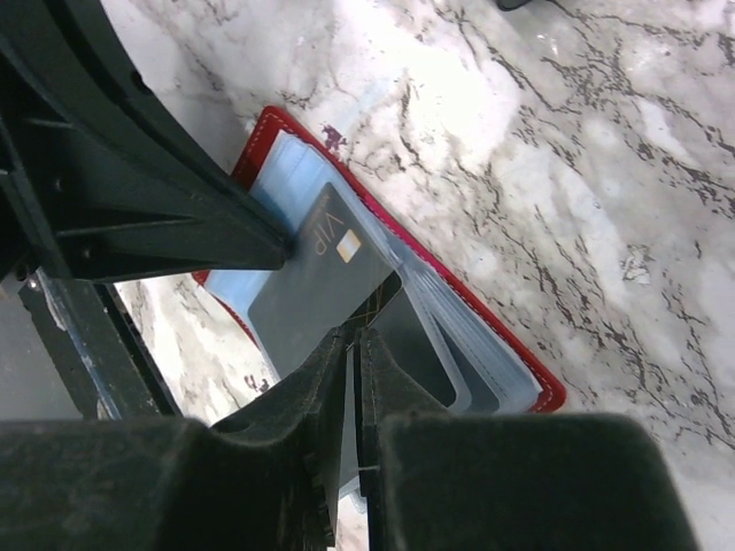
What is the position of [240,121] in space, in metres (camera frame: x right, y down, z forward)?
(-0.059, -0.071, 0.201)

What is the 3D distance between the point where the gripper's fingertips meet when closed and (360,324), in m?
0.026

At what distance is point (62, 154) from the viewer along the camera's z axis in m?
0.147

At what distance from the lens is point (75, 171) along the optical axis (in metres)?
0.152

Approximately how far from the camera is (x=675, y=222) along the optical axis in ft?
0.399

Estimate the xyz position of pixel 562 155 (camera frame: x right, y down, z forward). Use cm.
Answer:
(5.7, -3.7, 13.3)

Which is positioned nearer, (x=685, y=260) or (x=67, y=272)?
(x=685, y=260)

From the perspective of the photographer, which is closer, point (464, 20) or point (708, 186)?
point (708, 186)

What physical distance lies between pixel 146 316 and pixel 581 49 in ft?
0.912

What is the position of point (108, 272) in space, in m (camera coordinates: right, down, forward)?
(-0.101, -0.002, 0.171)

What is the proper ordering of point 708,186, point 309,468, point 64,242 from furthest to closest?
1. point 64,242
2. point 708,186
3. point 309,468

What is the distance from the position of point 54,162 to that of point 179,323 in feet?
0.463

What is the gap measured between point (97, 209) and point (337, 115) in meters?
0.095

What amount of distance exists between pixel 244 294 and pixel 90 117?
4.14 inches

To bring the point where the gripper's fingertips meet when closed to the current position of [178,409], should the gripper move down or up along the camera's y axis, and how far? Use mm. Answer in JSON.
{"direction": "down", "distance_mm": 69}

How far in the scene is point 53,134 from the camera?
0.142 m

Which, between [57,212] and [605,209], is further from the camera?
[57,212]

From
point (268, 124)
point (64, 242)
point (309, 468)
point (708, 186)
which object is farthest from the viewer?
point (268, 124)

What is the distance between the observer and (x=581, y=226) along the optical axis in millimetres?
135

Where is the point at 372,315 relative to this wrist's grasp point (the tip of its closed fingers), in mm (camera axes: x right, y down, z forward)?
(6, -6, 23)

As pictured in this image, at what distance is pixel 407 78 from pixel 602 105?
0.063 meters

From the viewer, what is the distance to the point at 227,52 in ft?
0.640

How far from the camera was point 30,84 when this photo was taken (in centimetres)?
11.9

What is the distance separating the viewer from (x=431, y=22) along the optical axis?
144 millimetres

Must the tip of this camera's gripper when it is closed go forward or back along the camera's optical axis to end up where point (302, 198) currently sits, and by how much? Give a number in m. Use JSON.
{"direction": "forward", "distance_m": 0.041}

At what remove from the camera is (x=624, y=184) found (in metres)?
0.126
